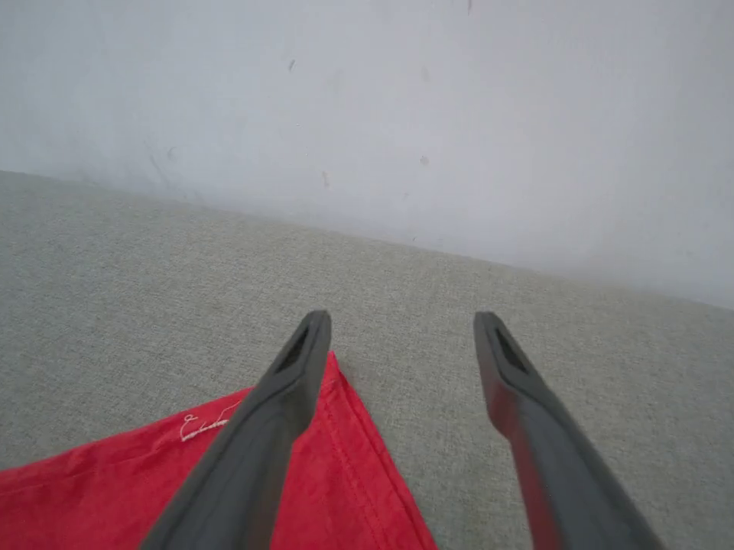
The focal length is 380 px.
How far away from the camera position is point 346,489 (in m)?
0.190

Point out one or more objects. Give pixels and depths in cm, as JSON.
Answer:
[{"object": "white wall", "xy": [407, 98], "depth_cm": 39.4}]

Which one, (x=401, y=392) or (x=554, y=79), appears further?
(x=554, y=79)

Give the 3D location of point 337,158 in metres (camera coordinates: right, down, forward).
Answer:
(-0.035, -0.143, 0.467)

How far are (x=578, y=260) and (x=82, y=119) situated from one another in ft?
2.336

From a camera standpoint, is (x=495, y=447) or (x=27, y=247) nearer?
(x=495, y=447)

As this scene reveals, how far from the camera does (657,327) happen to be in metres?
0.291

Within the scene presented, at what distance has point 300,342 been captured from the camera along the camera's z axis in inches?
3.74

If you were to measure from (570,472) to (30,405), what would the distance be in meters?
0.282

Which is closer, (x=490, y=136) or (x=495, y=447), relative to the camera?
(x=495, y=447)

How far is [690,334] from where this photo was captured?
0.941 ft

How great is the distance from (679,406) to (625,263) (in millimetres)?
242

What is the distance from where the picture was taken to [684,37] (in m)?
0.279

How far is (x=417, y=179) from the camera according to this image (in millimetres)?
450

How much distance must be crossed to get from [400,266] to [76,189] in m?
0.383

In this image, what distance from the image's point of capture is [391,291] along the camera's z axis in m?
0.312

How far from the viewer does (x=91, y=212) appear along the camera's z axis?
0.403 metres

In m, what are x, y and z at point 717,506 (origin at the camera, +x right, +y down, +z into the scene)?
(0.190, 0.127, 0.180)
